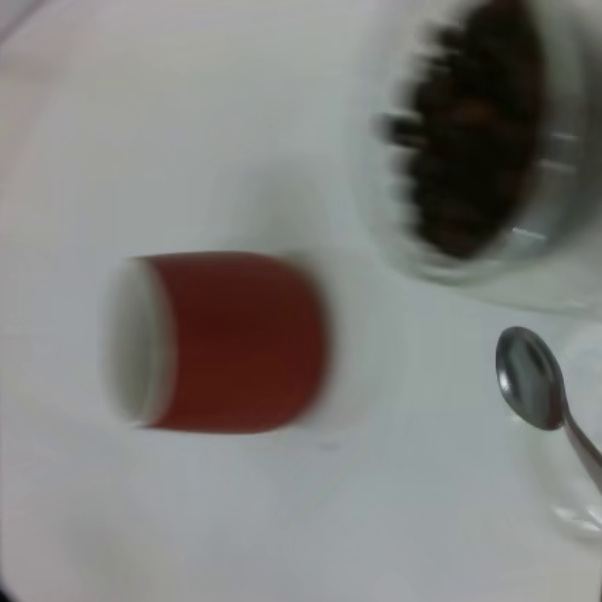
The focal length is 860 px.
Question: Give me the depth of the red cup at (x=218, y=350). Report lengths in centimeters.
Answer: Its depth is about 38.8 cm.

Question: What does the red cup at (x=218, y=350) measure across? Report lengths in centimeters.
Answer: I'd say 10.8 cm.

